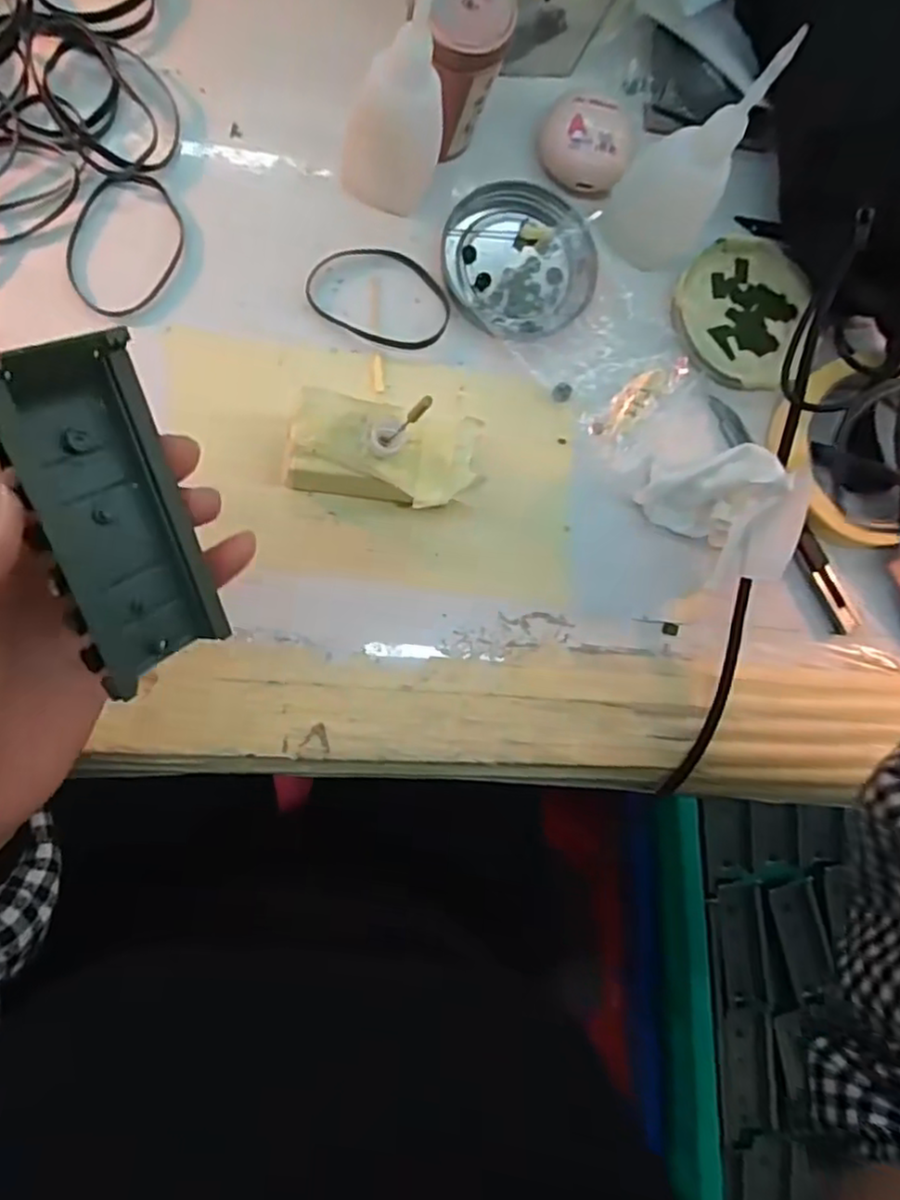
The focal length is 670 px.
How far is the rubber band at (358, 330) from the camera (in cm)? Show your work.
Opposite edges: (315, 263), (447, 329)
Real span ≈ 7.2 cm
Span in pixels = √((447 − 315)² + (329 − 263)²) = 148 px
Depth = focal length × real span / span in pixels = 670 × 7.2 / 148 = 32.6 cm
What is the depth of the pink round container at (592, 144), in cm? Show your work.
Opposite edges: (585, 90), (585, 198)
Real span ≈ 5.4 cm
Span in pixels = 198 − 90 = 108 px
Depth = focal length × real span / span in pixels = 670 × 5.4 / 108 = 33.5 cm
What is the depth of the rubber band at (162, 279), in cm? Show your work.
Opposite edges: (125, 171), (125, 318)
Real span ≈ 6.8 cm
Span in pixels = 318 − 171 = 147 px
Depth = focal length × real span / span in pixels = 670 × 6.8 / 147 = 31.0 cm
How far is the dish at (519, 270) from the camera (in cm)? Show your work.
Opposite edges: (519, 181), (519, 340)
Real span ≈ 8.1 cm
Span in pixels = 340 − 181 = 159 px
Depth = focal length × real span / span in pixels = 670 × 8.1 / 159 = 34.1 cm
